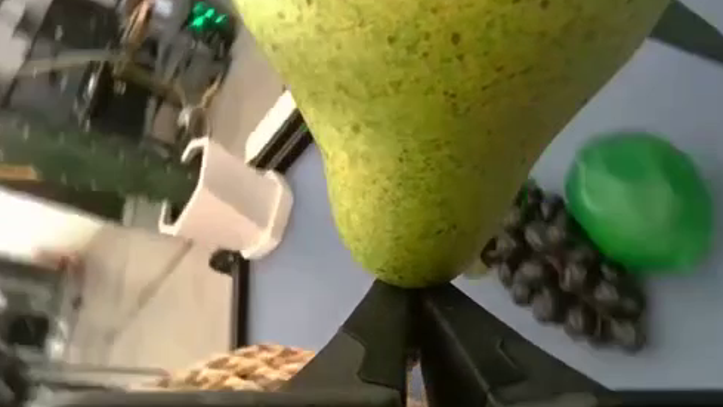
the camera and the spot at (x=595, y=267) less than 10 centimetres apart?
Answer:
no
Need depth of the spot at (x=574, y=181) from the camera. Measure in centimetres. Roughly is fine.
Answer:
approx. 28 centimetres
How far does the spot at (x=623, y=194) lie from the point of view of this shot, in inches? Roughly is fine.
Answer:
approx. 10 inches
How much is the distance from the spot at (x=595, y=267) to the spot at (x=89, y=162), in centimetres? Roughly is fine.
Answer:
approx. 53 centimetres
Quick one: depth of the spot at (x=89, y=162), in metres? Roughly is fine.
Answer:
approx. 0.55 metres
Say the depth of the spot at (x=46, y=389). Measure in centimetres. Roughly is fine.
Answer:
approx. 280 centimetres
